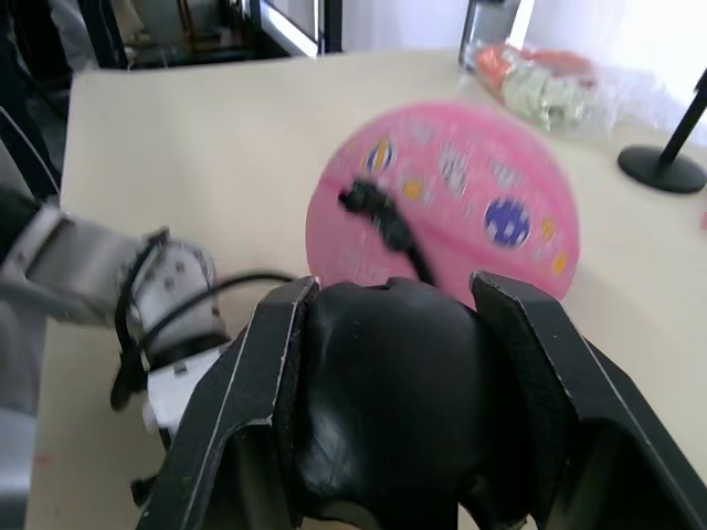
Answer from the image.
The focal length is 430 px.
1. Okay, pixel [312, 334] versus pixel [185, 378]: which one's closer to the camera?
Closer: pixel [312, 334]
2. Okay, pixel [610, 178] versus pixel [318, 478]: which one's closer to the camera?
Closer: pixel [318, 478]
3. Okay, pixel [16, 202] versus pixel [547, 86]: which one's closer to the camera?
Closer: pixel [16, 202]
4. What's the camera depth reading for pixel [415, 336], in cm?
Its depth is about 7.2 centimetres.
